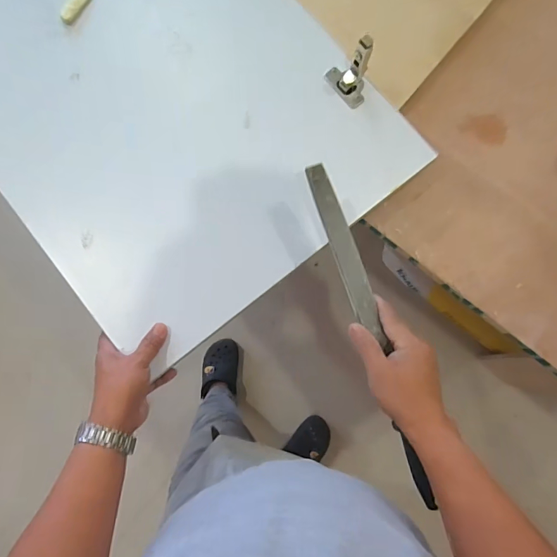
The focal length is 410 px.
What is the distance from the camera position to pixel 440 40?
1.999 feet

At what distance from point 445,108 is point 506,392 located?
40.30 inches

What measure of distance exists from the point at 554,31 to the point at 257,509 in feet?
2.392

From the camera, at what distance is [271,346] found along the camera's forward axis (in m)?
1.299

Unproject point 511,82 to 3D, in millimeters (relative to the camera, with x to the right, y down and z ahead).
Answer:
(316, -263, 611)

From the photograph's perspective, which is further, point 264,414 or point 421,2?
point 264,414

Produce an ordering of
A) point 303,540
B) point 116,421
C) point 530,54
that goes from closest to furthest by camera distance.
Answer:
point 303,540 → point 116,421 → point 530,54

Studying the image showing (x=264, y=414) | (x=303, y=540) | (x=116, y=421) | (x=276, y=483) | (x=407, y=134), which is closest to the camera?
(x=303, y=540)

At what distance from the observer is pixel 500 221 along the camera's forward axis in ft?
1.876

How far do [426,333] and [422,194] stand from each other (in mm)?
915

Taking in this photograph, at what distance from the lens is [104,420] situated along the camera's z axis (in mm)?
405

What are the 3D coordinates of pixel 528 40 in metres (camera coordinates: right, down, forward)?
(0.340, -0.322, 0.619)

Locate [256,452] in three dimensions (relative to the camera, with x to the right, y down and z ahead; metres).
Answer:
(-0.031, 0.235, 0.524)

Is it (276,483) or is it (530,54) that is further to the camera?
(530,54)

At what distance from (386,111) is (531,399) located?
1.140 m

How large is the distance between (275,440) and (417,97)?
36.95 inches

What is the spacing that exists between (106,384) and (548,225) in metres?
0.592

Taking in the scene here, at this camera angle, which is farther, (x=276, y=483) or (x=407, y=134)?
(x=407, y=134)

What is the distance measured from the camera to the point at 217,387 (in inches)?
46.39

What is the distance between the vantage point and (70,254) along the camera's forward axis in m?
0.503

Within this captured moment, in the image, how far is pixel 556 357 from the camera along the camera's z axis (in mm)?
547

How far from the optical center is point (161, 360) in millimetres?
491

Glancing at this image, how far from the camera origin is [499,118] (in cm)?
60.7
